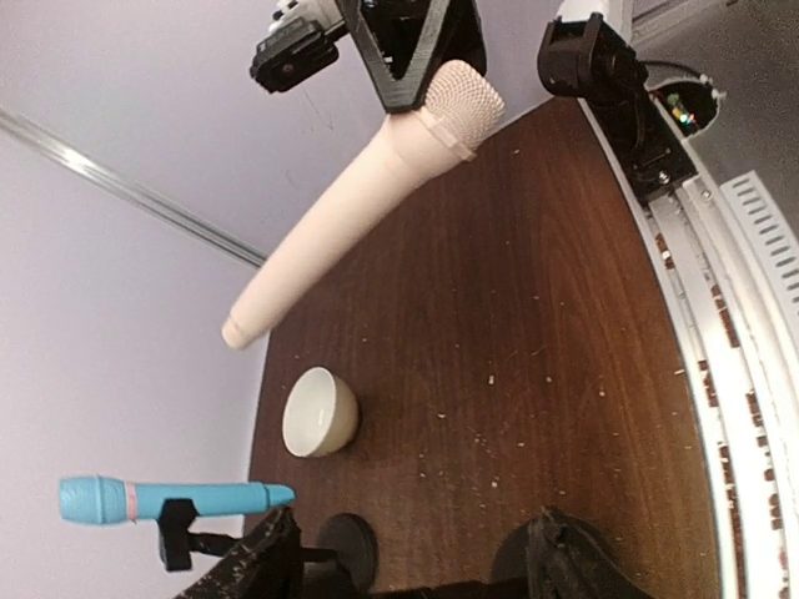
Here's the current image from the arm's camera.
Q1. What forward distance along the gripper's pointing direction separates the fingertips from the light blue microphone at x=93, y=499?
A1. Still 100mm.

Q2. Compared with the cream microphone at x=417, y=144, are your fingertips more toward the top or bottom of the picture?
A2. The fingertips are closer to the bottom edge than the cream microphone at x=417, y=144.

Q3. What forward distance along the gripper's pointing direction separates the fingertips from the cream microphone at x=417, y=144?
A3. Still 136mm.

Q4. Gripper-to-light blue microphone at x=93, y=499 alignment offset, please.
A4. Move 259mm left and 155mm down to align with the light blue microphone at x=93, y=499.

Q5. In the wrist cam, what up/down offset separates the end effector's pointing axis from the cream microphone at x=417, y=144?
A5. Offset is 82mm up.

